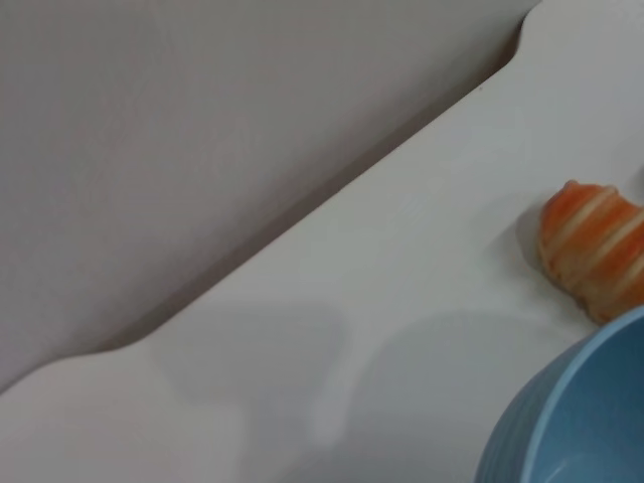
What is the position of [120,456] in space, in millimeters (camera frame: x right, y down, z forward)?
(-95, 103, 301)

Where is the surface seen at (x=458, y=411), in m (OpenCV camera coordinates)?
(0.071, 0.083, 0.307)

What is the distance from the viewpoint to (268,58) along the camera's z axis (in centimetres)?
28.9

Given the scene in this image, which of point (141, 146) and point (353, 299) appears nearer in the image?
point (141, 146)

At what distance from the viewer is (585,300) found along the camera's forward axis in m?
0.327

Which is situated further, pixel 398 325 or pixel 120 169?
pixel 398 325

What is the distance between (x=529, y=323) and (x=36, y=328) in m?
0.254

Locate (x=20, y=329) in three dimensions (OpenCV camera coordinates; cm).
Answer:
(-14.3, 4.2, 30.0)

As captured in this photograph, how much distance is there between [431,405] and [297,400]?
0.221 ft

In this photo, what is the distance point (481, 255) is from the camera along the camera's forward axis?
1.146 feet

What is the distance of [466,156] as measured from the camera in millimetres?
383

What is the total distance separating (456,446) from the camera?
29.9 cm

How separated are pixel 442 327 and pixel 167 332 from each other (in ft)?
0.484

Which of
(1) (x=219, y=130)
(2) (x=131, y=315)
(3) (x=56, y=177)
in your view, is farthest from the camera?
(2) (x=131, y=315)

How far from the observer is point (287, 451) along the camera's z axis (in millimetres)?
300

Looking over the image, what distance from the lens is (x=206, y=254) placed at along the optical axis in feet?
1.200

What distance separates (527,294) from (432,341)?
0.061 metres

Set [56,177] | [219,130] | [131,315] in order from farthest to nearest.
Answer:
1. [131,315]
2. [219,130]
3. [56,177]

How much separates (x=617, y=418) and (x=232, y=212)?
0.220m

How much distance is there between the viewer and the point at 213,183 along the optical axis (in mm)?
325

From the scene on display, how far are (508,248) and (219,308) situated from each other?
6.56 inches

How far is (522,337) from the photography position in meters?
0.325
